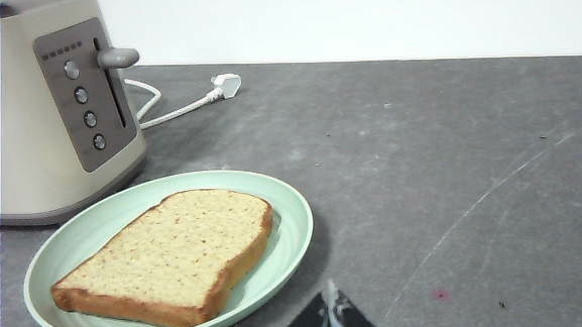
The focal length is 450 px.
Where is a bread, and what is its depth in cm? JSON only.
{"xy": [168, 269], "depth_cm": 30.2}
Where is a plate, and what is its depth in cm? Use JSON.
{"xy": [93, 227], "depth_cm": 36.1}
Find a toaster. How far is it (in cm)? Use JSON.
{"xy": [73, 143], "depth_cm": 36.7}
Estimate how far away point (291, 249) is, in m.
0.334
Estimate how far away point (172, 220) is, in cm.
35.4
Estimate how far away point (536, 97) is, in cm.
54.9
